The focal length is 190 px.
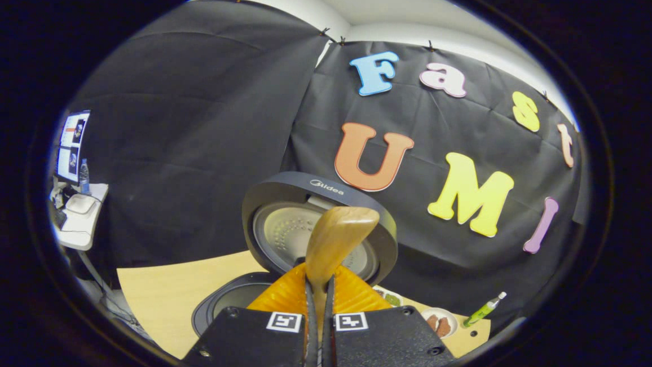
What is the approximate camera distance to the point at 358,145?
28.28 inches

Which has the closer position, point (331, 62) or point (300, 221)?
point (300, 221)

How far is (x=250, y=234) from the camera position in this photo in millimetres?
256

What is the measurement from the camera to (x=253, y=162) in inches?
30.57

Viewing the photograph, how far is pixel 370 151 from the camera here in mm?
709

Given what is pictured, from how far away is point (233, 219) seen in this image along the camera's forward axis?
0.84m

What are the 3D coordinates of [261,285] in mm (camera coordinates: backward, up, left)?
(-261, -207, 114)

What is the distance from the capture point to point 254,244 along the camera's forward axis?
26.3 cm

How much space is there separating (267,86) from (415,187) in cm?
84.5

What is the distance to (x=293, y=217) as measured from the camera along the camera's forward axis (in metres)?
0.23

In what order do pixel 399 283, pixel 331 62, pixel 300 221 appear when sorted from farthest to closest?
pixel 331 62 → pixel 399 283 → pixel 300 221

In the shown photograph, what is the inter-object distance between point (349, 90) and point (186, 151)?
0.86m

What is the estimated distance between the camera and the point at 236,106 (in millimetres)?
757

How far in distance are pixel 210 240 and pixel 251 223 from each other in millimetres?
927

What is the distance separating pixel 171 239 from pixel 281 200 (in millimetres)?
1019

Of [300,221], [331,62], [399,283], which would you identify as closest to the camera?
[300,221]

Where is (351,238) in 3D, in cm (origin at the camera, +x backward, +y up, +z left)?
(-9.0, -3.3, -1.3)

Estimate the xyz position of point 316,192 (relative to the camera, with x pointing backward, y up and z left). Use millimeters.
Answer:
(-176, -10, 9)

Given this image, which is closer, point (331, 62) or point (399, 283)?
point (399, 283)

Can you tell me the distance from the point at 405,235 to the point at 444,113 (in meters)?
0.61

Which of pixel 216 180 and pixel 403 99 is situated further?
pixel 216 180

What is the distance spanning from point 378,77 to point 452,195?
674 mm

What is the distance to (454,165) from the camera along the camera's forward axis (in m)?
0.60
